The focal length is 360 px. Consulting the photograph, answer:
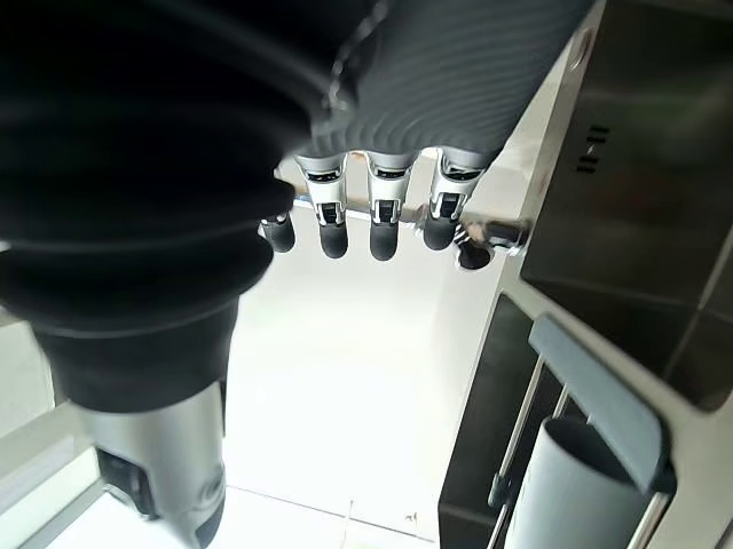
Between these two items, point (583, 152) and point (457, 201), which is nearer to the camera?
point (457, 201)

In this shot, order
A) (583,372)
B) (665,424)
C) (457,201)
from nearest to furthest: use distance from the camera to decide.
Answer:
1. (457,201)
2. (665,424)
3. (583,372)

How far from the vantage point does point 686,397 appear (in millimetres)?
187

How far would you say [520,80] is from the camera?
0.069 metres

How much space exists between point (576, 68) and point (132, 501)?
20.97 inches

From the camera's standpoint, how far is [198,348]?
0.058 metres

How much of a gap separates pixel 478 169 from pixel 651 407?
184 millimetres

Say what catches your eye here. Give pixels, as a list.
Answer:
- cup (572, 493)

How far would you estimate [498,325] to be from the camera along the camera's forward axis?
51.0 centimetres

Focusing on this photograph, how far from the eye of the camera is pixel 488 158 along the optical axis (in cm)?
10.7

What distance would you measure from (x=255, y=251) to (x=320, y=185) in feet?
0.302

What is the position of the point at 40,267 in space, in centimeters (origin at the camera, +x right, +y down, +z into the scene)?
(-4.0, -0.3, 4.7)

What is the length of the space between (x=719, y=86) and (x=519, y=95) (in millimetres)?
472

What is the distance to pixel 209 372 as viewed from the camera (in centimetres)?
6.1

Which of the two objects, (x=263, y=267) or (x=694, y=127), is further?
(x=694, y=127)

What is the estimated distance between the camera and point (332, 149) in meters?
0.085

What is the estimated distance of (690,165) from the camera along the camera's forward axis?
37.5 cm

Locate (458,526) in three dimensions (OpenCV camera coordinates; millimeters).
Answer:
(164, 352, 542)
